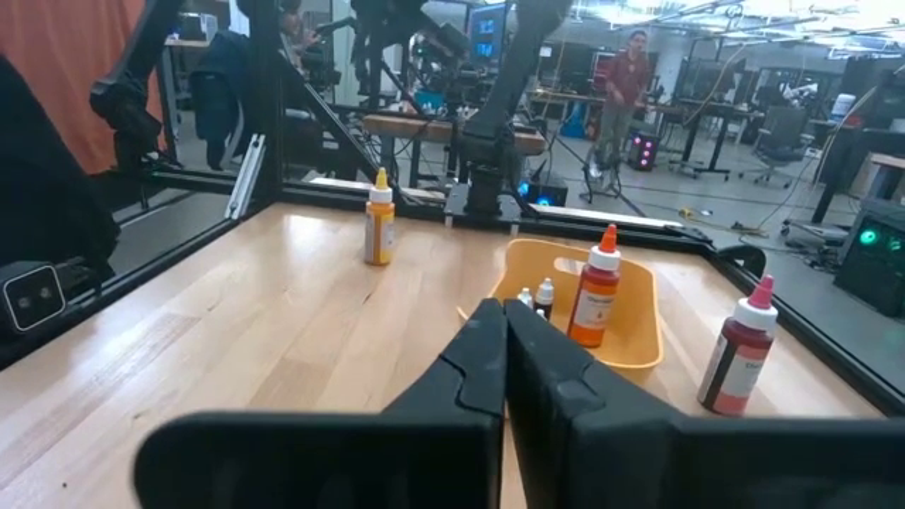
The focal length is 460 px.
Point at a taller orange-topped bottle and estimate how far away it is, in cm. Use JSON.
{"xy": [598, 283], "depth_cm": 41.9}
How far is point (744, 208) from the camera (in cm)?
371.0
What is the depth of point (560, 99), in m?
3.84
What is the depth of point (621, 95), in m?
3.79
